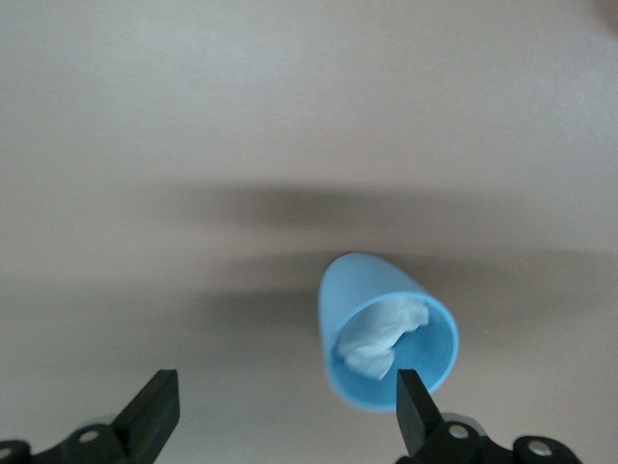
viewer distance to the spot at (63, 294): 29.5 centimeters
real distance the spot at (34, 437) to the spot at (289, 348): 23.8 centimeters
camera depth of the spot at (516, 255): 33.2 centimeters
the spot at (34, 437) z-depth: 32.9 centimeters
